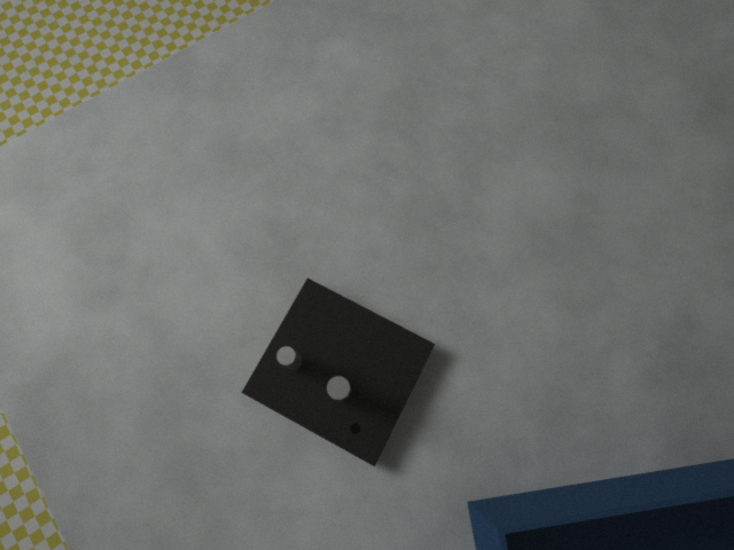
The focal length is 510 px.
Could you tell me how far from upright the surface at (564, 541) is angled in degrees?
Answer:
90°
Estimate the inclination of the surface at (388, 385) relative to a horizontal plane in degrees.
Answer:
0°
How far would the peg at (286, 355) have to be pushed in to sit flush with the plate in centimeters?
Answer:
3 cm
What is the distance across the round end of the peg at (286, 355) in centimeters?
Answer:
1 cm
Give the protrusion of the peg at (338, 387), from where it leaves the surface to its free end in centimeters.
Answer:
3 cm
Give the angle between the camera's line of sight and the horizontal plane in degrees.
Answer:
75°
